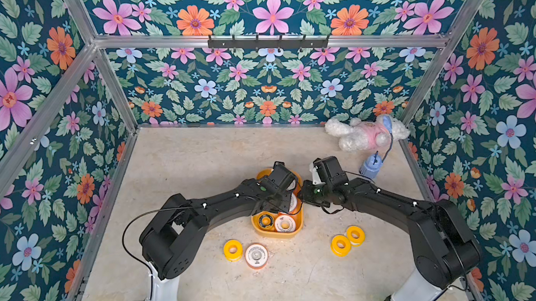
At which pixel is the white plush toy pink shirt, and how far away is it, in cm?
(354, 135), 105.5 cm
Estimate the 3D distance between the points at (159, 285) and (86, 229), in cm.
56.3
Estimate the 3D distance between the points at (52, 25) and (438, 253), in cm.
106.4
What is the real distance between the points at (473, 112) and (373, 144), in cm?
31.6
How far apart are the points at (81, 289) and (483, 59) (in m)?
1.372
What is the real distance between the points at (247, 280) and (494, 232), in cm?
72.6
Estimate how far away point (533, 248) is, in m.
0.693
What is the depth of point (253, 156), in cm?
113.1
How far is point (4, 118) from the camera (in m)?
0.643
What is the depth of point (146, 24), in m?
0.913
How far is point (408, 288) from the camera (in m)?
0.593
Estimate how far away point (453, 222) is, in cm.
49.0
